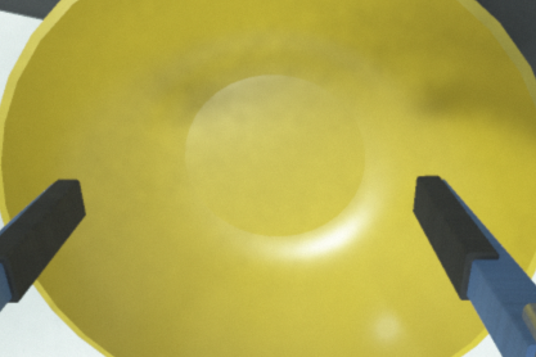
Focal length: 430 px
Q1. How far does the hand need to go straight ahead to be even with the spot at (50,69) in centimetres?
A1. 2.8 cm.

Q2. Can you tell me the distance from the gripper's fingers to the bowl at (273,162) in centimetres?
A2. 6.9 cm.

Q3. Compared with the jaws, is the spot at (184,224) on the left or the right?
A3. Left.

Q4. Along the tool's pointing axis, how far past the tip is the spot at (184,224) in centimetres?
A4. 6.5 cm.

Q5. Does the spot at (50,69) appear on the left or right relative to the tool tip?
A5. Left.

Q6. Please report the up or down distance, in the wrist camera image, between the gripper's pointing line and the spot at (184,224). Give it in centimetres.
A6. Down: 5.3 cm.

